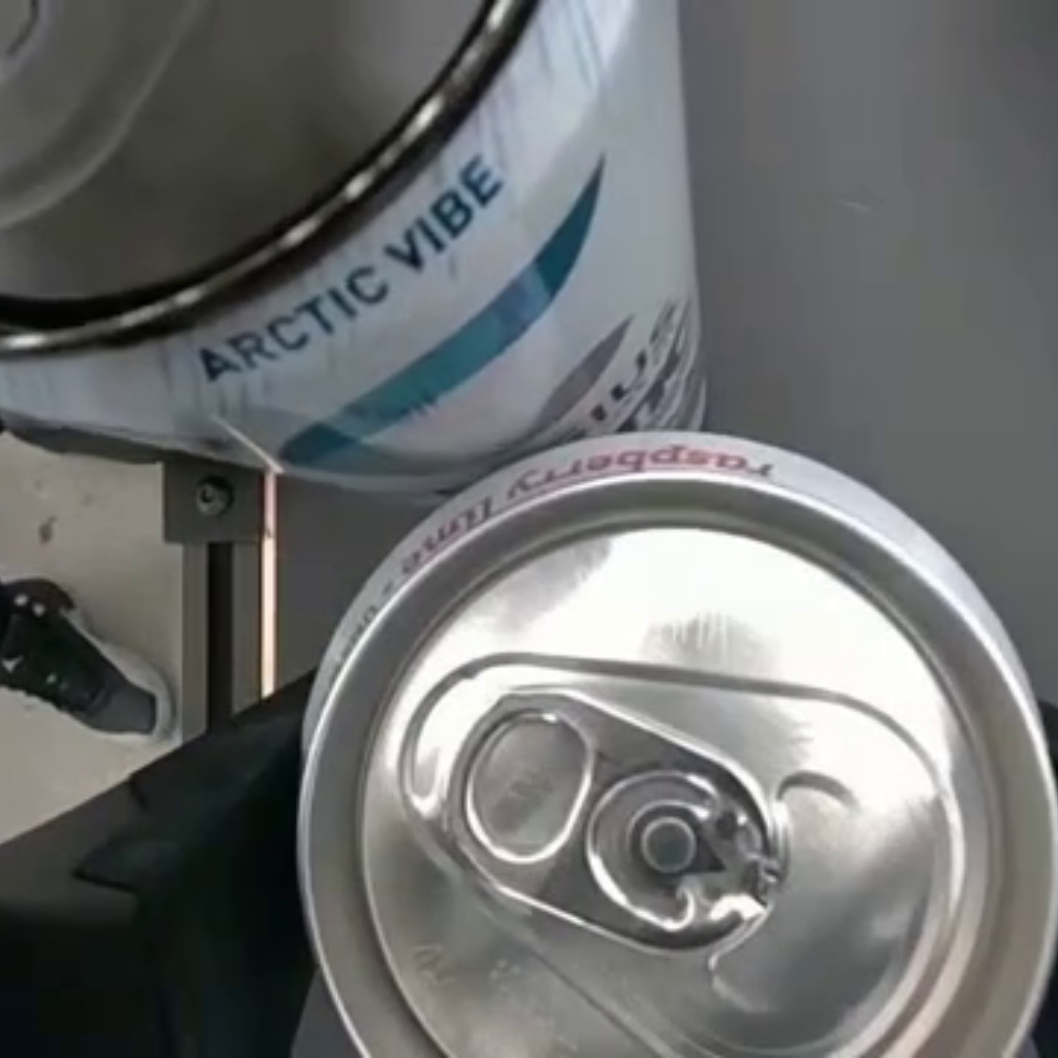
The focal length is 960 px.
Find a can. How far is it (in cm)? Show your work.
Location: (683, 836)
Edges: (304, 745), (1044, 745)
Apparent span = 1044 - 304 = 740 px
Physical span ~ 5.6 cm
Distance = focal length * physical span / apparent span = 960 * 5.6 / 740 = 7.3 cm
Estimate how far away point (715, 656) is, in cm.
7.3
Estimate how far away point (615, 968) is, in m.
0.072
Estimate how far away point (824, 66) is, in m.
0.194
